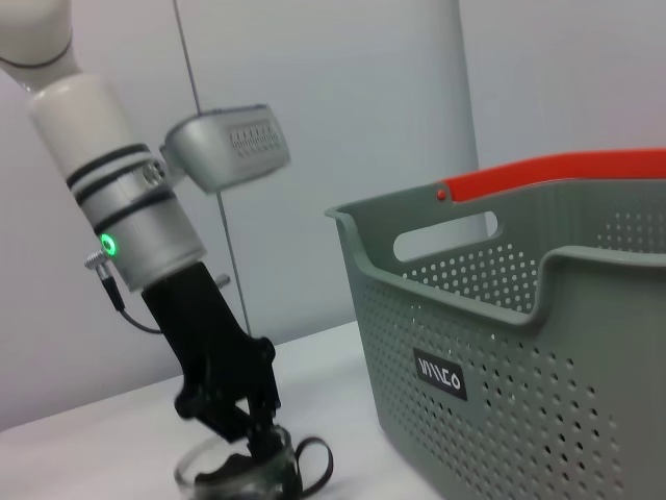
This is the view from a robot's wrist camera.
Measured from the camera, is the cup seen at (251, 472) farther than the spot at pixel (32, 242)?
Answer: nope
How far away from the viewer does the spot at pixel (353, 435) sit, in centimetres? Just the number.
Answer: 55.2
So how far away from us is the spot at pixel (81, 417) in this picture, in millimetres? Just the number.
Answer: 712
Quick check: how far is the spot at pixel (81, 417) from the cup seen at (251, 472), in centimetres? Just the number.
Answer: 35.6
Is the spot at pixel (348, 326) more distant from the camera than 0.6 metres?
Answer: yep
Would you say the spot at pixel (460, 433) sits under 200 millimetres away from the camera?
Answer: nope
